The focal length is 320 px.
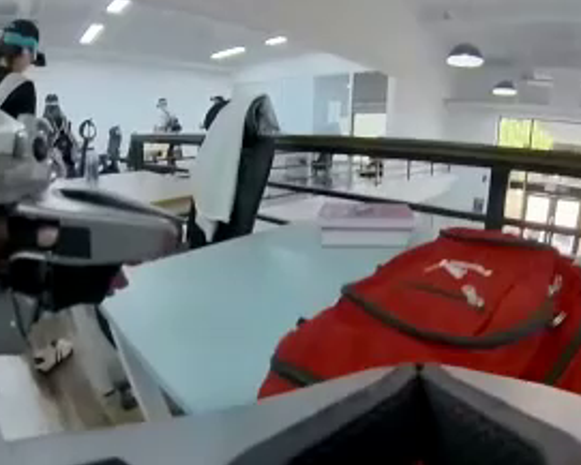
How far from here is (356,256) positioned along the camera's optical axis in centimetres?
75.9

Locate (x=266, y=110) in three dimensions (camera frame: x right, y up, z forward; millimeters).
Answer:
(-110, 475, 1282)

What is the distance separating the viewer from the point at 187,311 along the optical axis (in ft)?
1.925

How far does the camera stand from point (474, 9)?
4123 mm

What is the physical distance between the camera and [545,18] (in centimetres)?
350.5

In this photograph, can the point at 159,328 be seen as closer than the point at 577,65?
Yes

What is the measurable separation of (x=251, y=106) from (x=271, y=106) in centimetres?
10.5

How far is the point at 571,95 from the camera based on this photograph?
4.386 meters

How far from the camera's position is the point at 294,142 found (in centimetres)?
140.7

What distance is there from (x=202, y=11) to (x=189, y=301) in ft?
12.720

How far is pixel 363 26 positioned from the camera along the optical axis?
14.898 feet

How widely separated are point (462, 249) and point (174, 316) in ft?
1.592

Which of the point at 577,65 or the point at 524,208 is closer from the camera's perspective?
the point at 577,65

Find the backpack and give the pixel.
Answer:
(459, 292)

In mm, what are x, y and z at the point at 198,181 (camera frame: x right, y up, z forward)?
(-370, 198, 1351)

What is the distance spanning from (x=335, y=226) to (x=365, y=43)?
5106 millimetres

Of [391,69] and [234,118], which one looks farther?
[391,69]

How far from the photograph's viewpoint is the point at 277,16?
12.653 ft
